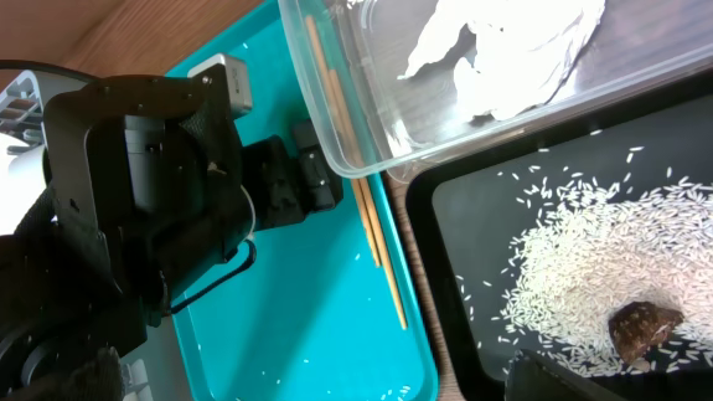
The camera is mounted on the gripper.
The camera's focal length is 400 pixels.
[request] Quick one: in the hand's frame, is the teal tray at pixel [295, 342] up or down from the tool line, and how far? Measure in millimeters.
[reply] down: 214 mm
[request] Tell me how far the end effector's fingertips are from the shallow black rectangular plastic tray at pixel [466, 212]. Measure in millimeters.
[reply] 261 mm
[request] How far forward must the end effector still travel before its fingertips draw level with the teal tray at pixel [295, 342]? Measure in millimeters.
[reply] 254 mm
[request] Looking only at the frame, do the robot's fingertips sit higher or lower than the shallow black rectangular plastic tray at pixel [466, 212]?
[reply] lower
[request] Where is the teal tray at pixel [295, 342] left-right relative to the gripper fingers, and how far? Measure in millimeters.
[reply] left: 19 mm
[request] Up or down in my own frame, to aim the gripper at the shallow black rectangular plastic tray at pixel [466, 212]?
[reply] down
